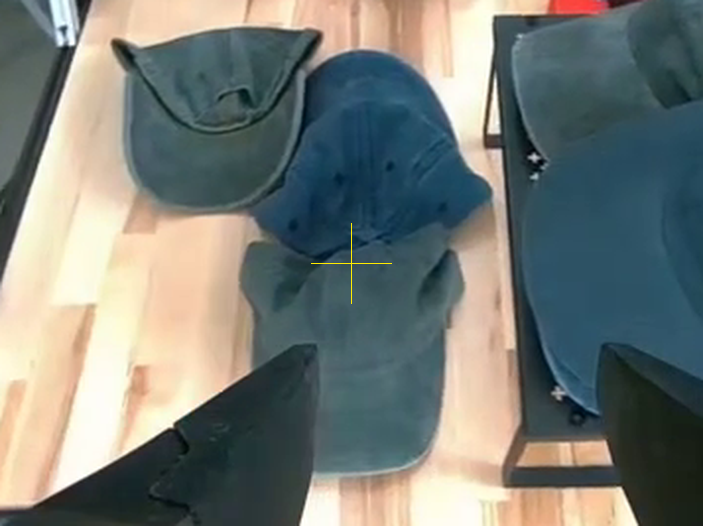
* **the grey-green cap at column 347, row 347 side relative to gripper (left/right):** Left.
